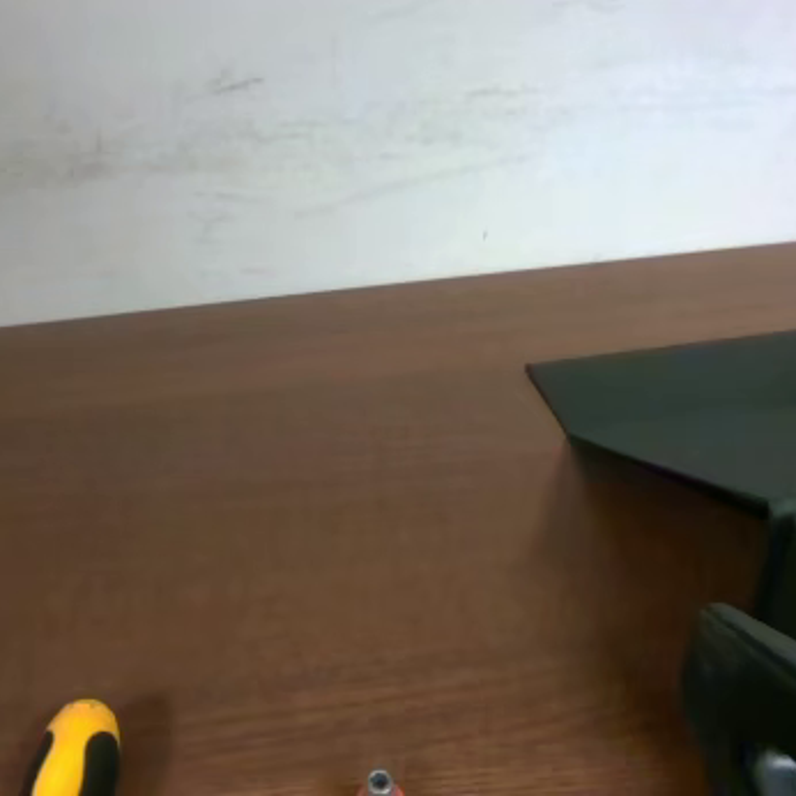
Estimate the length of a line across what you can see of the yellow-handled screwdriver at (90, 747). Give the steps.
Physical size ≈ 2.4 cm
Edge pixels: (42, 747), (118, 747)
Apparent size = 118 − 42 = 76 px
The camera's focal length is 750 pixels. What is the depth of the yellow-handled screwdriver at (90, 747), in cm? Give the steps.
Distance from the camera = focal length × physical size ÷ apparent size = 750 × 2.4 ÷ 76 = 23.7 cm
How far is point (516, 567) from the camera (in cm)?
33.8
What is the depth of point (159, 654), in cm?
31.2
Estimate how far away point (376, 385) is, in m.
0.49
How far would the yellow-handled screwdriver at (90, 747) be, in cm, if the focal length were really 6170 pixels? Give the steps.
Distance from the camera = focal length × physical size ÷ apparent size = 6170 × 2.4 ÷ 76 = 194.8 cm
